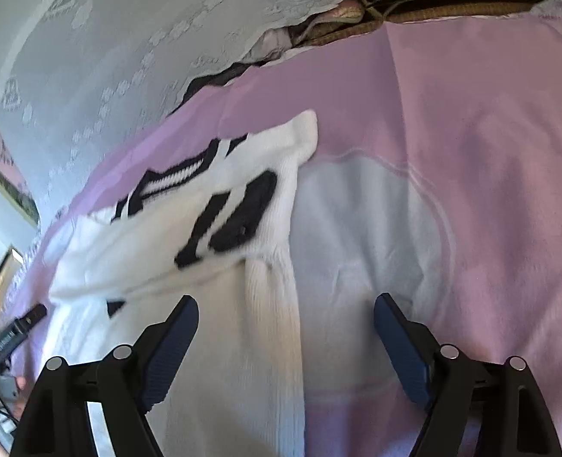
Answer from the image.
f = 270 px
Q: Can you tell if the point at (x=150, y=70) is closer to the camera than the point at (x=449, y=284)? Reply YES or NO.
A: NO.
Q: Can you tell if the point at (x=495, y=331) is closer to the camera than the point at (x=293, y=265)? Reply YES or NO.
A: YES.
Q: Can you tell if the point at (x=491, y=343) is closer to the camera than the point at (x=412, y=51)? Reply YES or NO.
A: YES.
